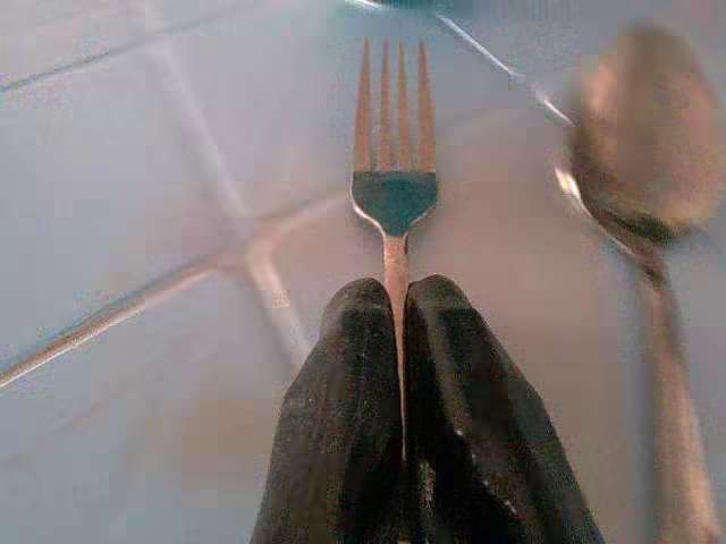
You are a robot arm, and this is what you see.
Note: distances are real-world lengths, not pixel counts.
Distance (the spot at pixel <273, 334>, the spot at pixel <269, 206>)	4 cm
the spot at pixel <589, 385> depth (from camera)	10 cm
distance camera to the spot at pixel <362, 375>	6 cm
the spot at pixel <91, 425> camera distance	9 cm
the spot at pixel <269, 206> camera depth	13 cm
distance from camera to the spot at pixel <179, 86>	16 cm
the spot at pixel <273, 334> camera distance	10 cm
